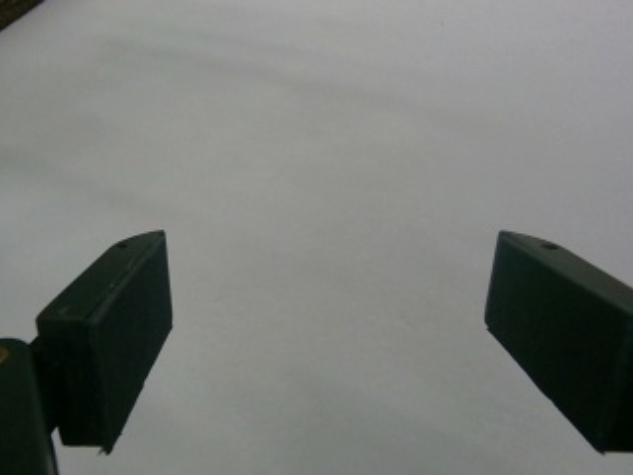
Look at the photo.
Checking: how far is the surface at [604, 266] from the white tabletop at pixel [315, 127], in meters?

0.156 m.

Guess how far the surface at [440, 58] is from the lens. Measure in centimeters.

27.4 cm.

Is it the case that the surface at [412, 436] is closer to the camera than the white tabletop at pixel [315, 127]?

Yep.

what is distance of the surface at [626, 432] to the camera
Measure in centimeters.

7.3 cm.

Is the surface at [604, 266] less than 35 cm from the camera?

Yep.

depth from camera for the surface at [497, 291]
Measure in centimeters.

10.0 cm.

